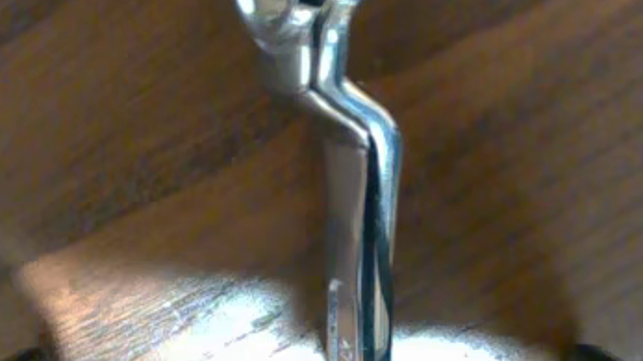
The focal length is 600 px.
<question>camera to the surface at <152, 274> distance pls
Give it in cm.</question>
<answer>Its depth is about 9.1 cm.</answer>
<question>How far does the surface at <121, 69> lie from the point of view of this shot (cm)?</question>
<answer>It's 8.0 cm away.</answer>
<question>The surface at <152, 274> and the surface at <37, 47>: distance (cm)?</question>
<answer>Around 3.6 cm, point to point.</answer>
